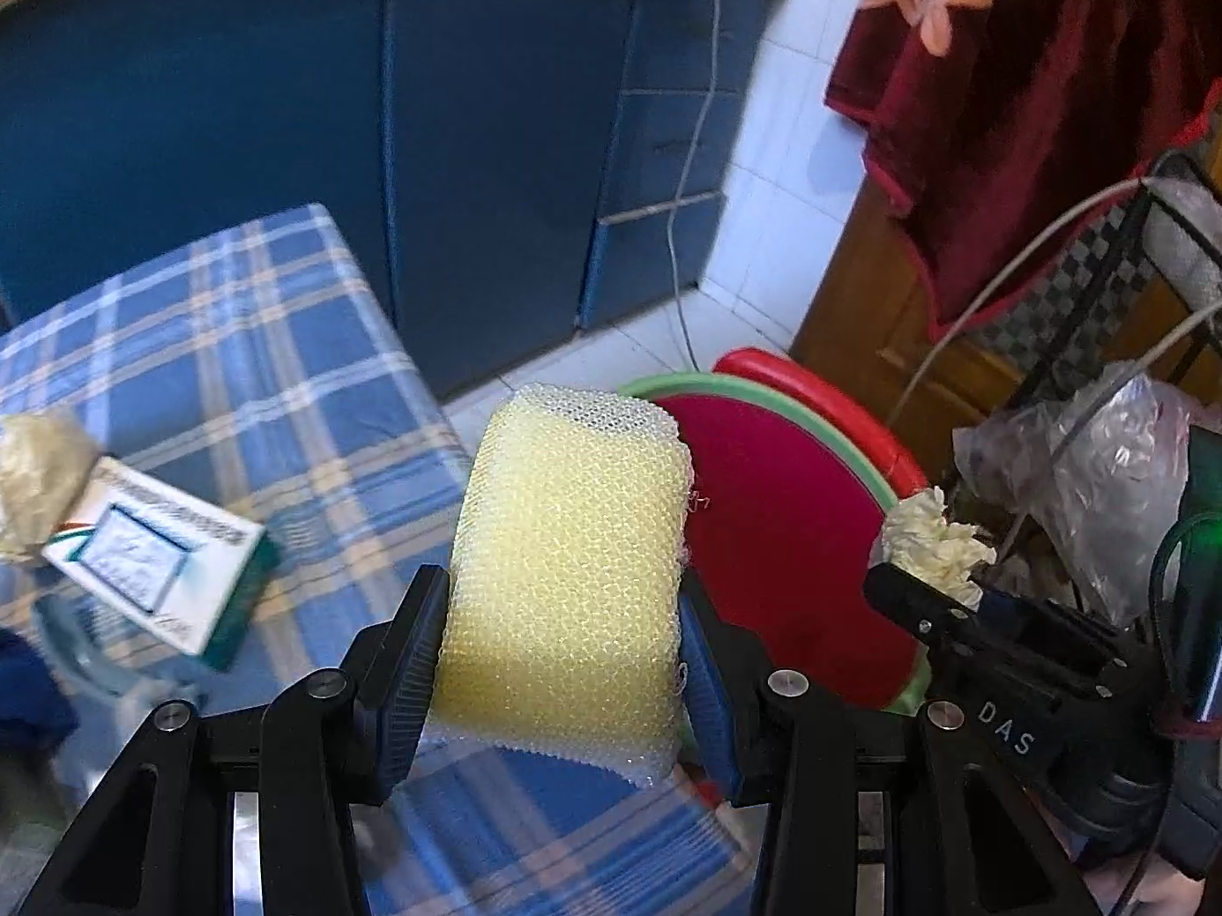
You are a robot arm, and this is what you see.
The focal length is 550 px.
7 centimetres of clearance, enough for the yellow sponge?
Yes.

Find the distance between the blue cloth seen at (244,366) and the yellow sponge seen at (557,657). Round it. Don't use digits.
Twenty centimetres.

Nearer to camera: the yellow sponge, or the blue cloth seen at (244,366)?
The yellow sponge.

